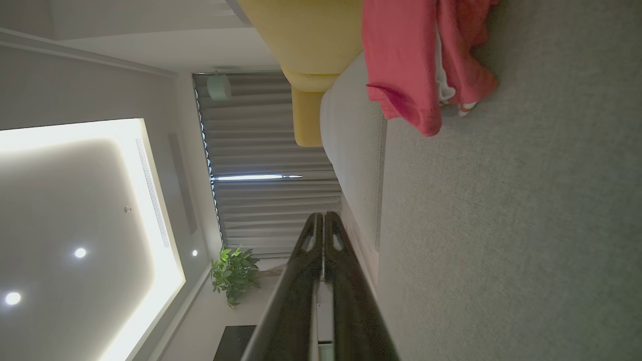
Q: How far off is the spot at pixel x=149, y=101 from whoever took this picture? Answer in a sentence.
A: The distance from the camera to the spot at pixel x=149, y=101 is 2.82 m.
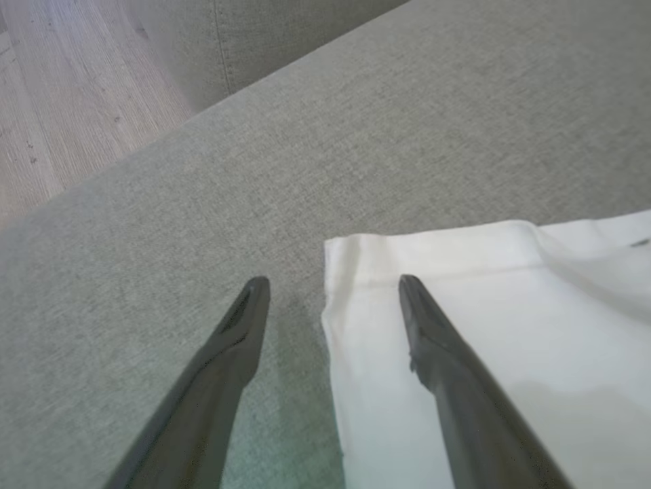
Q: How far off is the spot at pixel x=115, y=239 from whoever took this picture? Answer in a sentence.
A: The distance from the camera to the spot at pixel x=115, y=239 is 0.13 m.
